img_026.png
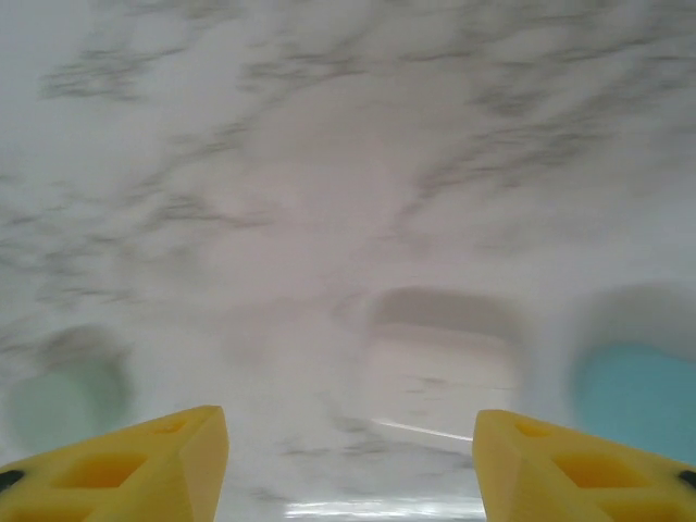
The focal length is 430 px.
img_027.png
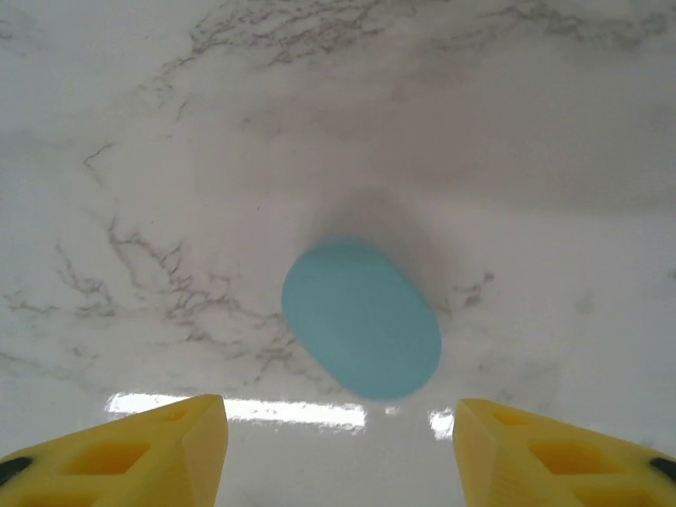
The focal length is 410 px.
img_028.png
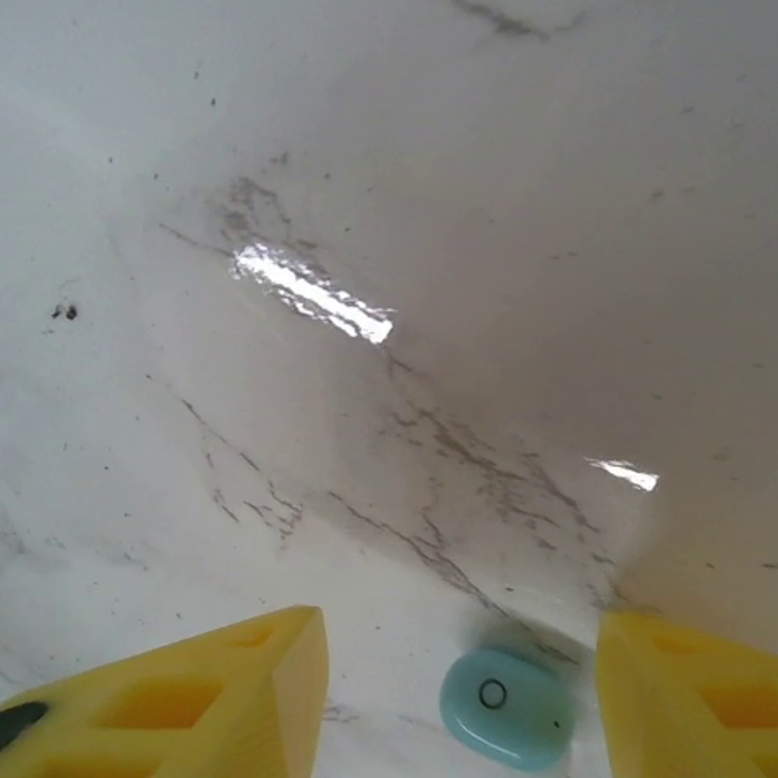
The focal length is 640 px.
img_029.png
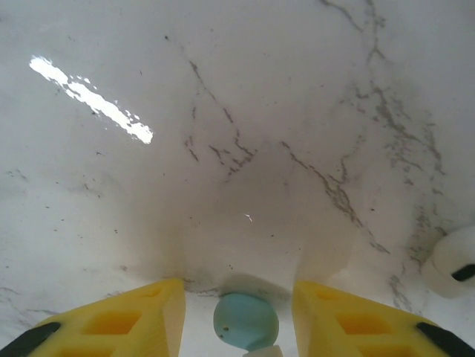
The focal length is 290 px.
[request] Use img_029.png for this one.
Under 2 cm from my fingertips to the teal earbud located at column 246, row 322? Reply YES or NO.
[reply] YES.
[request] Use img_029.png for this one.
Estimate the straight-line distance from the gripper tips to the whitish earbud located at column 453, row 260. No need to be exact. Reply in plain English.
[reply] Close to 6 cm.
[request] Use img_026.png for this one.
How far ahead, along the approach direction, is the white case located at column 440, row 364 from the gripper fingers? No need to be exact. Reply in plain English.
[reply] Roughly 5 cm ahead of the tips.
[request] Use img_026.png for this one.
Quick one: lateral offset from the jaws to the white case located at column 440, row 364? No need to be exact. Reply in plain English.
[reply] About 3 cm to the right, I think.
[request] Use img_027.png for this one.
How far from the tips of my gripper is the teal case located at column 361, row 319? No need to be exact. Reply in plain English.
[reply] Approximately 4 cm.
